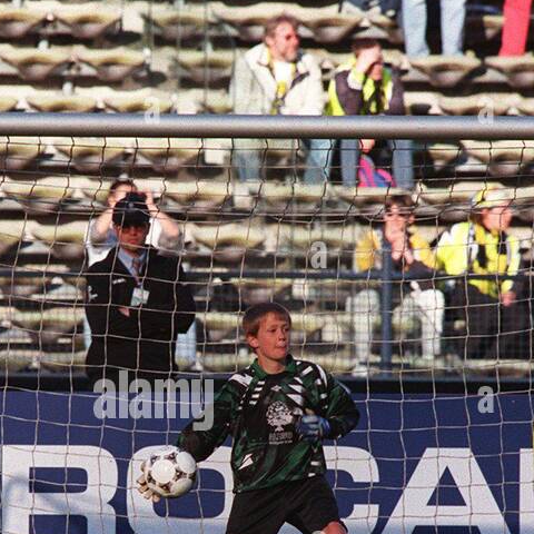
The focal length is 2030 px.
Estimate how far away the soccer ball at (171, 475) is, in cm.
1004.7
